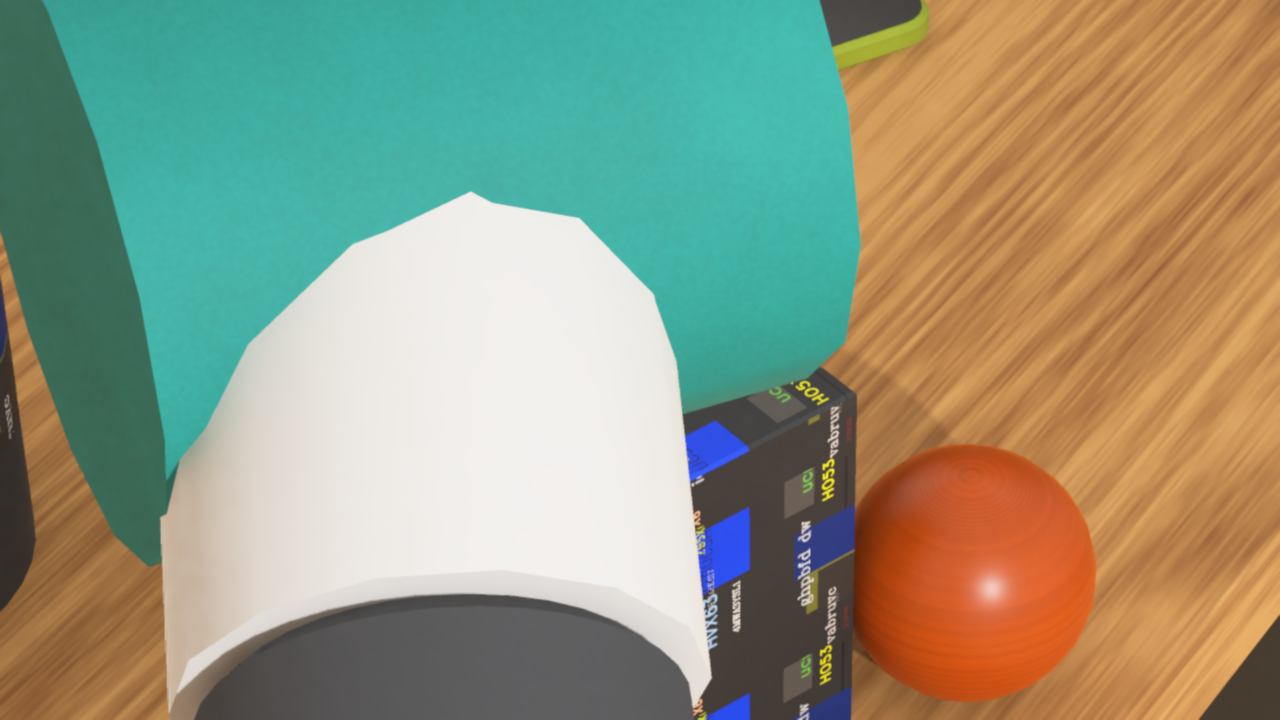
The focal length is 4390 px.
From the look of it, the ball at (970, 572) is 94.0 centimeters from the camera.
Comparing the point at (835, 24) and the point at (994, 516), the smaller distance from the camera belongs to the point at (994, 516).
The camera sees the point at (515, 342) at a depth of 46.5 centimeters.
